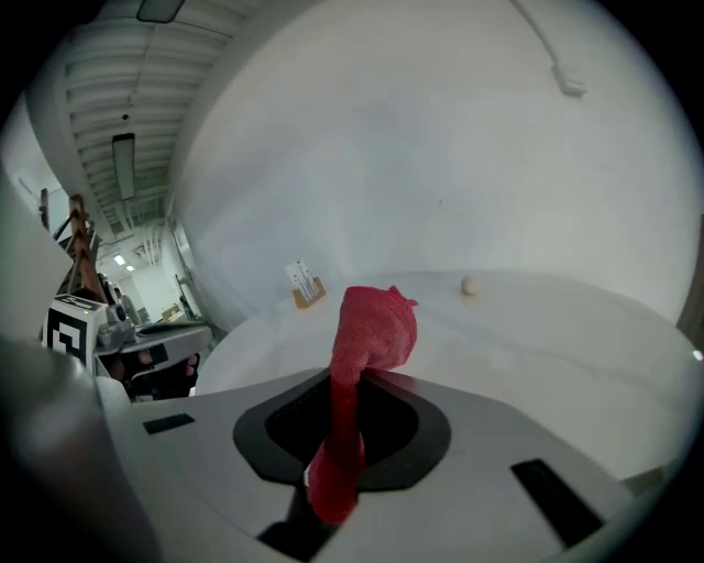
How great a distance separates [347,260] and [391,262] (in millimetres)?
171

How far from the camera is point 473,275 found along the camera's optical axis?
402 millimetres

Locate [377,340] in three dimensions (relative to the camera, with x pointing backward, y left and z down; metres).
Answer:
(-0.101, -0.017, 0.036)

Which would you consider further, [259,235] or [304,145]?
[259,235]

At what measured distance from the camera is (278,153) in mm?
549

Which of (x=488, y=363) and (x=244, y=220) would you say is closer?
(x=488, y=363)

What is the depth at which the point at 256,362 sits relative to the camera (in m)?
0.303

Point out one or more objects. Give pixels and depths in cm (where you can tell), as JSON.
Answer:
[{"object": "red cloth", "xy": [362, 353], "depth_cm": 9.4}, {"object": "tabletop", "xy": [550, 329]}]

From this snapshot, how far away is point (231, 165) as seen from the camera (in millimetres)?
690

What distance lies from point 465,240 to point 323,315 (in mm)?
445

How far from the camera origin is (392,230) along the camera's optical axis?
49.9cm

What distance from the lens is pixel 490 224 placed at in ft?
1.172

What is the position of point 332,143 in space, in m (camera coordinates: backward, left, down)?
(-0.453, 0.059, -0.464)

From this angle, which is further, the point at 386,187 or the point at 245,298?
the point at 245,298

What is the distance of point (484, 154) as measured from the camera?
0.947 feet

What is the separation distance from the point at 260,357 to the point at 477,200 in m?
0.655

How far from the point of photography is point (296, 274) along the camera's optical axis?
0.475 metres

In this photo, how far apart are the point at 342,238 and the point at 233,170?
2.552 feet
